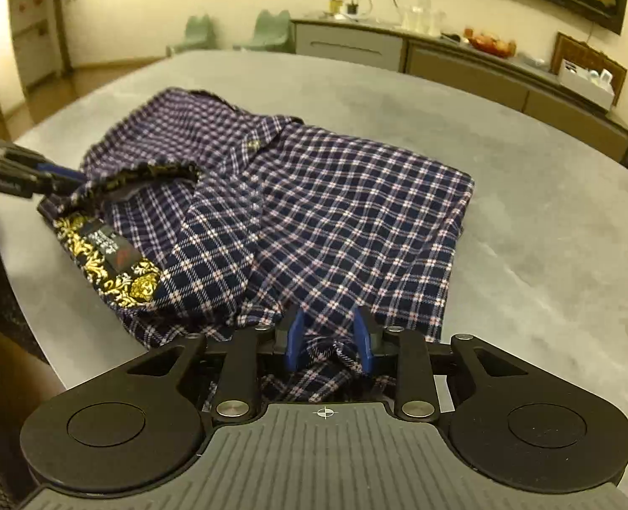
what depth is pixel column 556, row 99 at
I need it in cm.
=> 90.5 centimetres
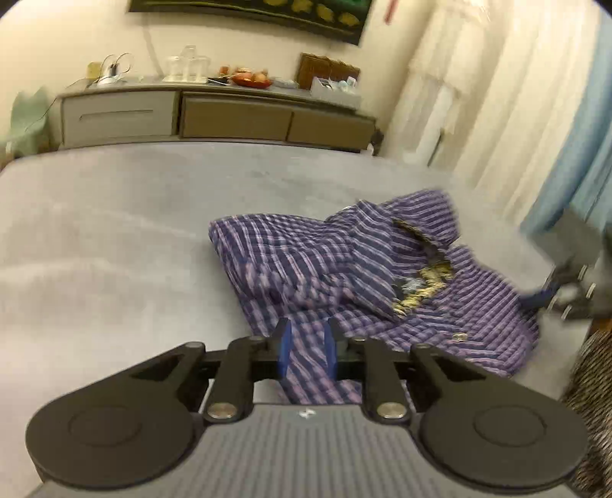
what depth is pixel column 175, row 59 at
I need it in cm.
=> 108.8 centimetres
